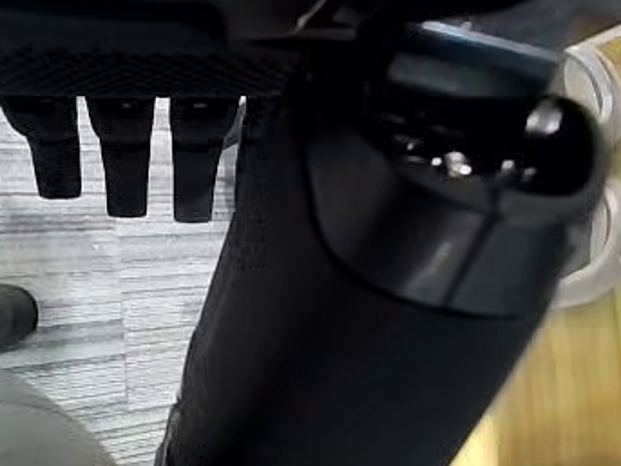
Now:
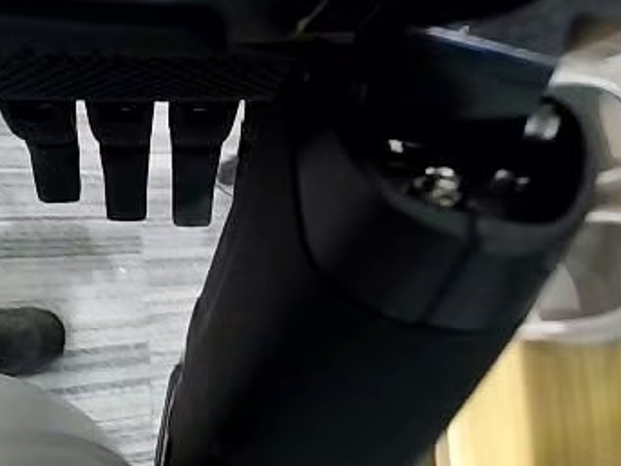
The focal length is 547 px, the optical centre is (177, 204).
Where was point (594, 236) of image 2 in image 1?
hidden
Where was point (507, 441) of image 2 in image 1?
hidden
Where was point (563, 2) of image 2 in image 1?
on the gripper
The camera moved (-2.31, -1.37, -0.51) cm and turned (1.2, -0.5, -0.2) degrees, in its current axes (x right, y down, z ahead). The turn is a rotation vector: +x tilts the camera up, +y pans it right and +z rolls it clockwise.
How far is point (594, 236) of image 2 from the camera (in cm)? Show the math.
In image 1: hidden, so can't triangulate
Depth ≈ 34.3 cm
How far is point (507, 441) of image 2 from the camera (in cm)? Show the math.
In image 1: hidden, so can't triangulate
Depth ≈ 35.6 cm
